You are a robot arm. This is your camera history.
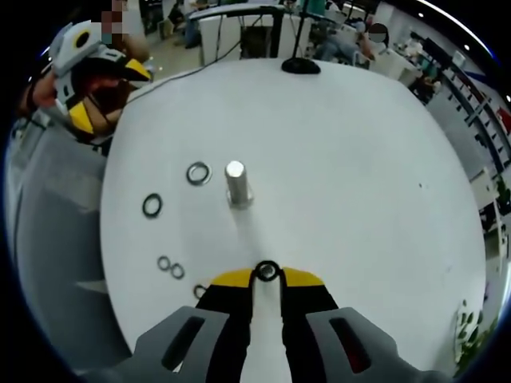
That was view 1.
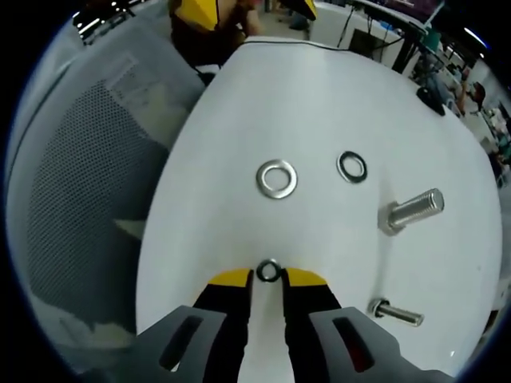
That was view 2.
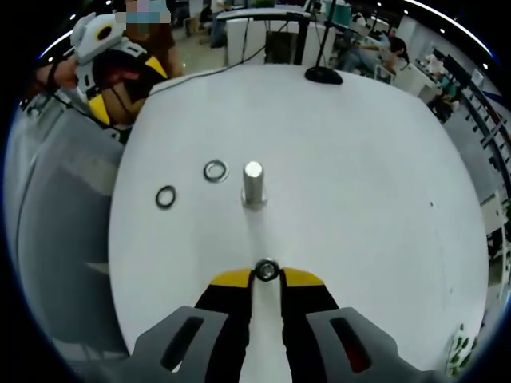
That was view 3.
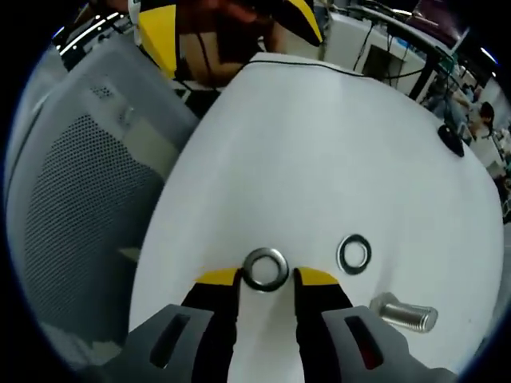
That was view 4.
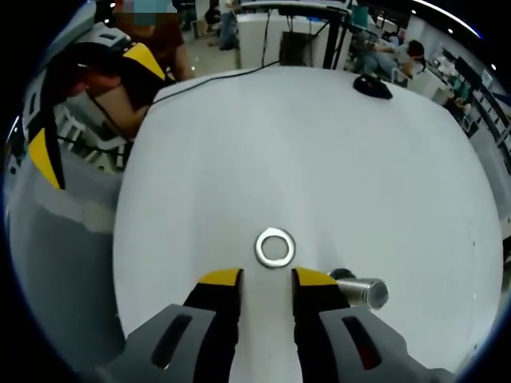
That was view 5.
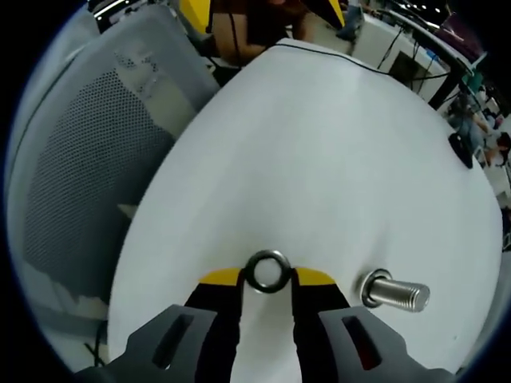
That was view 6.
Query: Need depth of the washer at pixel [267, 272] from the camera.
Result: 12.4 cm
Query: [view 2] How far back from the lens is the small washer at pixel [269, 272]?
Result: 12.3 cm
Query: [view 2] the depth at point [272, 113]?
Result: 17.6 cm
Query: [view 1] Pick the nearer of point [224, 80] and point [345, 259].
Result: point [345, 259]
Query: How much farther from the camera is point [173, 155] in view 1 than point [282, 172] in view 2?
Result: 7.6 cm
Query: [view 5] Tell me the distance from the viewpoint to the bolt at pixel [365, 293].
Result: 6.8 cm
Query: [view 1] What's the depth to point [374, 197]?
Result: 22.0 cm
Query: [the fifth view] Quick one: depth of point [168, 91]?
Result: 26.9 cm
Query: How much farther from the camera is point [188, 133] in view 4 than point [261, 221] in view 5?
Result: 3.4 cm
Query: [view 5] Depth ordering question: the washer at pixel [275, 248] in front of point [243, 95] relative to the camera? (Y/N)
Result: Y
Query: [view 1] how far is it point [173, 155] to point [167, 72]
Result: 254.4 cm
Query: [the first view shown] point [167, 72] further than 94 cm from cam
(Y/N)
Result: Y
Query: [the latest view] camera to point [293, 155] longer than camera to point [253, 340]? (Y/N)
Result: Y
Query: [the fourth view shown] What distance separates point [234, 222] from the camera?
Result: 14.0 cm
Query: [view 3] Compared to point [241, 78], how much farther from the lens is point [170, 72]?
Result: 19.7 cm
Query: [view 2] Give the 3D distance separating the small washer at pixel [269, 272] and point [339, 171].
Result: 11.1 cm
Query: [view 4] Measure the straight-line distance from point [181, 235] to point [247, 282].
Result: 7.0 cm
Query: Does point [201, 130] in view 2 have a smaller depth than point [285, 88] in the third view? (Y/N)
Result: Y
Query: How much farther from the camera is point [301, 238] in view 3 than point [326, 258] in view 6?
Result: 6.7 cm
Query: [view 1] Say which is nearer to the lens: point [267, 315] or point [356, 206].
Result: point [267, 315]
